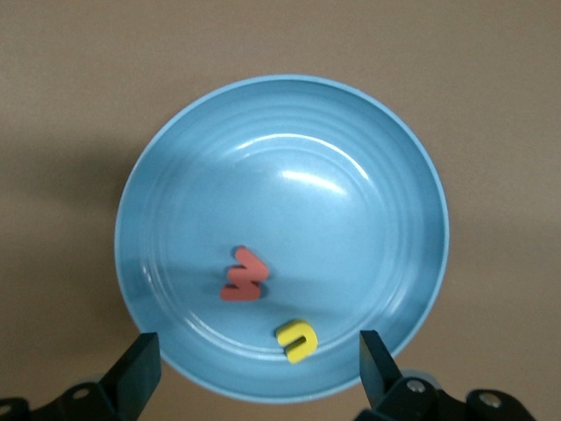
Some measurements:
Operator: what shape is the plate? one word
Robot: Round
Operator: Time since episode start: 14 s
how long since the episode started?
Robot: 14 s
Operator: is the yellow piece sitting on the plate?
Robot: Yes, the yellow piece is on the plate.
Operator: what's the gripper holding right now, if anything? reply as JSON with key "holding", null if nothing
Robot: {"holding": null}
Operator: Looking at this photo, what's the depth of the red letter @ (245,275) (mm)? No need to be exact.
Robot: 210
